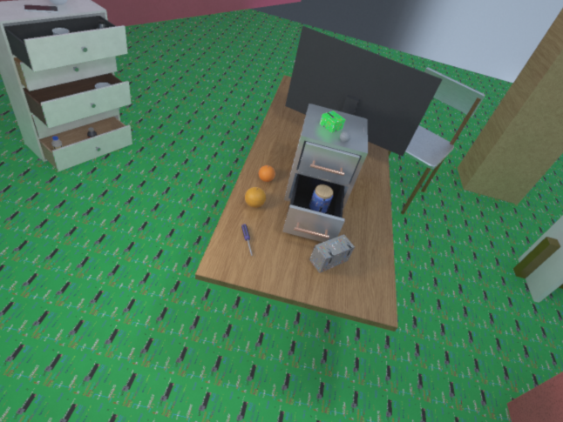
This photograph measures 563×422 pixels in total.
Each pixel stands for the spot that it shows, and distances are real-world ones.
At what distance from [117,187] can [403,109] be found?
1.735 metres

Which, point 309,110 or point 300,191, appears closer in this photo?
point 309,110

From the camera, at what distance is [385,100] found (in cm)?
156.7

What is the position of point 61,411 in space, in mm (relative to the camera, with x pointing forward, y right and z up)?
(1452, -838, -763)

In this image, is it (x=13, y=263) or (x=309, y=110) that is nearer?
(x=309, y=110)

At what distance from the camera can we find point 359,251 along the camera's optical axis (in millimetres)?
1360

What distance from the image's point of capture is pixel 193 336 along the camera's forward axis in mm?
1746

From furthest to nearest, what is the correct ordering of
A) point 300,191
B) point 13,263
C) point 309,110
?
point 13,263
point 300,191
point 309,110

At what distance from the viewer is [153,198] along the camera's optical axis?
2.303 m

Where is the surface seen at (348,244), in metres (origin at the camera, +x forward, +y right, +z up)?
(1.261, 0.229, -0.115)

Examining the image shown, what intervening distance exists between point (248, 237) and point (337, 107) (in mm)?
790

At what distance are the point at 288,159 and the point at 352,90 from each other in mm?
415

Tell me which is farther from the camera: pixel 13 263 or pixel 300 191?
pixel 13 263

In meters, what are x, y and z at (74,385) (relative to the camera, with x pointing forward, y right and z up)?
(1.519, -0.827, -0.699)

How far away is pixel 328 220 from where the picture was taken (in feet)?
4.119

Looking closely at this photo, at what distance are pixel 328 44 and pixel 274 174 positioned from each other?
0.598m

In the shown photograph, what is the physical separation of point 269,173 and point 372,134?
54.7cm

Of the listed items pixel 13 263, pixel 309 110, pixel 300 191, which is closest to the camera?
pixel 309 110

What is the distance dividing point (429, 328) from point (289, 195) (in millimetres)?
1176

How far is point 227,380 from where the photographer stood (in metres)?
1.636

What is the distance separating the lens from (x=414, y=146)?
2444mm

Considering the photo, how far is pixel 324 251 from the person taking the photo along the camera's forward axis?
1222 millimetres

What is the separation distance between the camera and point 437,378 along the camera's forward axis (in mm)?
1816
